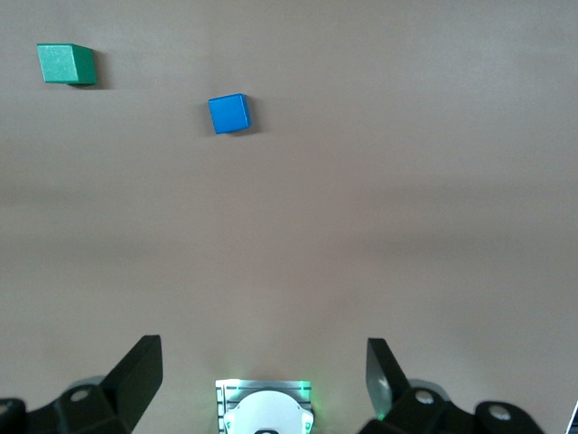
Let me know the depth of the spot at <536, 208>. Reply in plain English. Looks like 60.0 centimetres.
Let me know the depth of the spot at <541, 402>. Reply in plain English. Looks like 73.5 centimetres.
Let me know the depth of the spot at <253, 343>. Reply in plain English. Looks like 67.8 centimetres.
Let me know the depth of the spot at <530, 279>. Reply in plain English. Looks like 64.4 centimetres.
